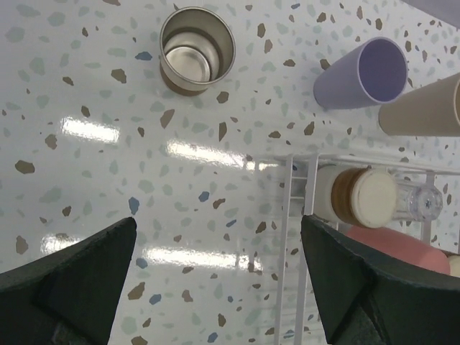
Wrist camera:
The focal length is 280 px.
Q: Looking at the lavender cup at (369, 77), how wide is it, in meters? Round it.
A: 0.07 m wide.
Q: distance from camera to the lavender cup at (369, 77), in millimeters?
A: The lavender cup at (369, 77) sits about 378 mm away.
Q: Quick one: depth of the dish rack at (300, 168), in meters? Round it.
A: 0.42 m or so.
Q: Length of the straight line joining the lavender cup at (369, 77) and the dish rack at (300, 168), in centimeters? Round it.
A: It's about 16 cm.
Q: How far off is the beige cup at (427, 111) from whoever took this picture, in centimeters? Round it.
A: 37 cm or so.
